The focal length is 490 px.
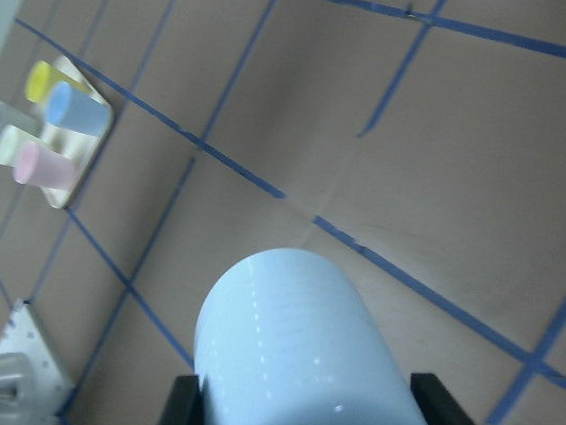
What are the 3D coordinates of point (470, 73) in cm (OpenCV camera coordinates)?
(17.7, -13.1, 47.4)

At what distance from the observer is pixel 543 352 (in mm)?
382

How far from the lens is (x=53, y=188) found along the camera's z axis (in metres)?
0.889

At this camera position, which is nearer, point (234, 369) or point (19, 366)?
point (234, 369)

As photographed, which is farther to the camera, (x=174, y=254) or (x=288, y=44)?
(x=174, y=254)

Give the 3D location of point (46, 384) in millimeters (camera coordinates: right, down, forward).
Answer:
(-384, 278, 785)

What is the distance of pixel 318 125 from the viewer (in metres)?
0.575

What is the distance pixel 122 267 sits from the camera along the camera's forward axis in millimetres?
751

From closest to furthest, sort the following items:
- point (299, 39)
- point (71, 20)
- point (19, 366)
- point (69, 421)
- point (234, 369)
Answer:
point (234, 369) < point (299, 39) < point (69, 421) < point (19, 366) < point (71, 20)

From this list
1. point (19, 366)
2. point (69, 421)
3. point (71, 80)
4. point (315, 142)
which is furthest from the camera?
point (71, 80)

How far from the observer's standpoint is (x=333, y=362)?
0.124 m

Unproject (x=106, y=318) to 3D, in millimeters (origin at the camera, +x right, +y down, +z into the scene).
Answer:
(-270, 162, 746)

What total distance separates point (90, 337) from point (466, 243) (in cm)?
58.8

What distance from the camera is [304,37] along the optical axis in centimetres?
62.3

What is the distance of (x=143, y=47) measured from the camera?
2.816 ft

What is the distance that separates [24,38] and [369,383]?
1.392 meters

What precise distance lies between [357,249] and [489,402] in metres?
0.181

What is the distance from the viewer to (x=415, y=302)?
454 mm

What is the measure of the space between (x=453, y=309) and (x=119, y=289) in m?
0.505

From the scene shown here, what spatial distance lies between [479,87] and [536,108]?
5.7 cm

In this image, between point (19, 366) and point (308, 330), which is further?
point (19, 366)

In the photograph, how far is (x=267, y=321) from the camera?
0.141 m

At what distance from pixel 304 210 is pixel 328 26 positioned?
0.230 m
